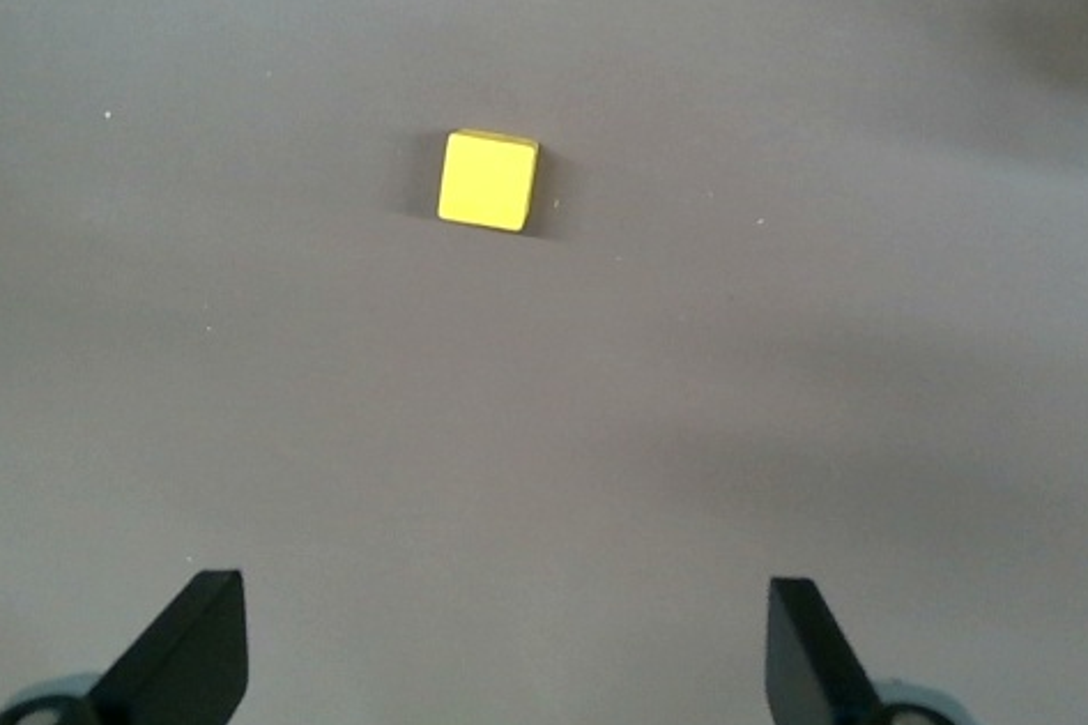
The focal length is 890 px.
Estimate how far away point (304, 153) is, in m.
0.55
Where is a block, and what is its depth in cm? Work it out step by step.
Position in the image: (488, 180)
Edges: (480, 227), (494, 134)
Span in pixels = sqrt((494 - 480)^2 + (227 - 134)^2) = 94 px
Real span ≈ 5.4 cm
Distance from the camera = focal length * real span / span in pixels = 890 * 5.4 / 94 = 51.1 cm
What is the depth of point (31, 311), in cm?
57.8
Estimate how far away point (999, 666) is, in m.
0.63
